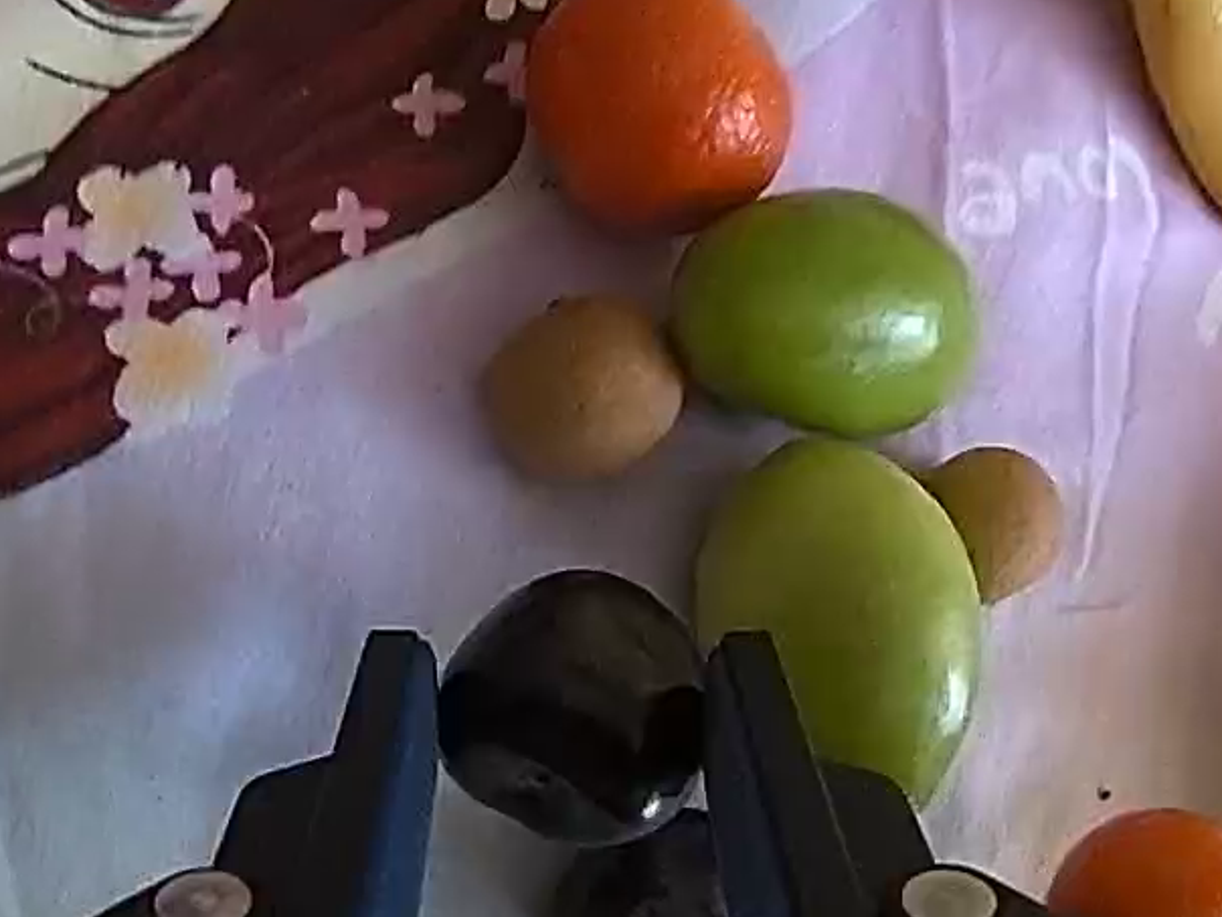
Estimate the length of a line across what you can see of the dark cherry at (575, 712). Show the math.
Physical size ≈ 2.7 cm
Endpoints: (515, 821), (644, 591)
Size in pixels = √((644 − 515)² + (821 − 591)²) = 264 px
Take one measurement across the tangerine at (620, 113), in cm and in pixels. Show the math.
Physical size ≈ 3.6 cm
Endpoints: (543, 152), (765, 41)
Size in pixels = √((765 − 543)² + (152 − 41)²) = 248 px
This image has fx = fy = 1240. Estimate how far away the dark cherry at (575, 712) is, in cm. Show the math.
Depth = focal length × physical size / size in pixels = 1240 × 2.7 / 264 = 12.7 cm
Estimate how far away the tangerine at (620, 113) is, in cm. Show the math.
Depth = focal length × physical size / size in pixels = 1240 × 3.6 / 248 = 18.0 cm
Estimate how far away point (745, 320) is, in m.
0.161
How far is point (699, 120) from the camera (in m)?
0.168
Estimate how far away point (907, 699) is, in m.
0.152
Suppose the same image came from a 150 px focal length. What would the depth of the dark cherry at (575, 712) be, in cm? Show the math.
Depth = focal length × physical size / size in pixels = 150 × 2.7 / 264 = 1.5 cm
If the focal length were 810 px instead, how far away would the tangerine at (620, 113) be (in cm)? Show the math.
Depth = focal length × physical size / size in pixels = 810 × 3.6 / 248 = 11.8 cm
